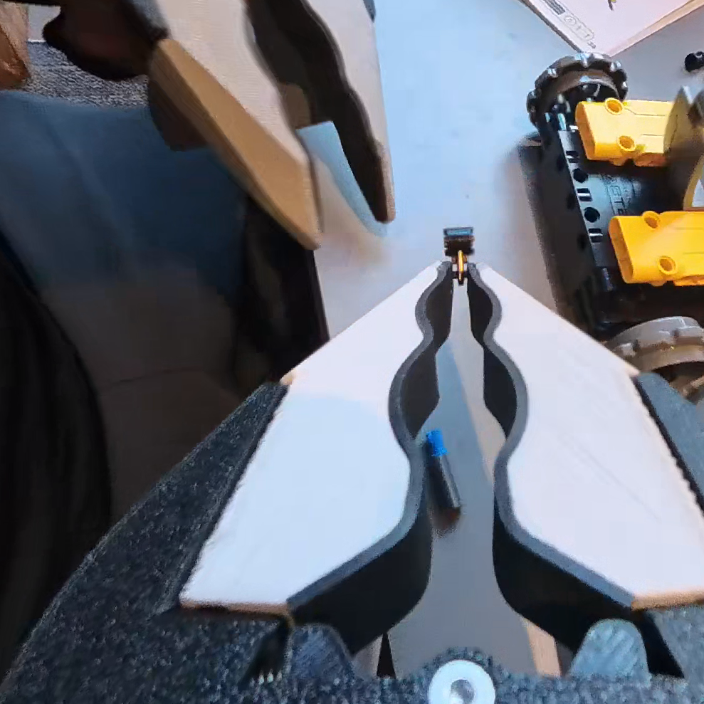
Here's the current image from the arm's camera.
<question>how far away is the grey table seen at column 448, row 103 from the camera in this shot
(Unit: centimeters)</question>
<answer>23.3cm</answer>
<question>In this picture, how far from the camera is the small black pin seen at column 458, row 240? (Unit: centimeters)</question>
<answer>14.6cm</answer>
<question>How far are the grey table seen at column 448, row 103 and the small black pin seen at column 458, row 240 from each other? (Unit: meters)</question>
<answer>0.116m</answer>
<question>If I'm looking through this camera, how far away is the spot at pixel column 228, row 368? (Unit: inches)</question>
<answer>12.7in</answer>
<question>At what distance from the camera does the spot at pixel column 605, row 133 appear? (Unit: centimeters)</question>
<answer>18.0cm</answer>
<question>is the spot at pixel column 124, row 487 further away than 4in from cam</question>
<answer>yes</answer>
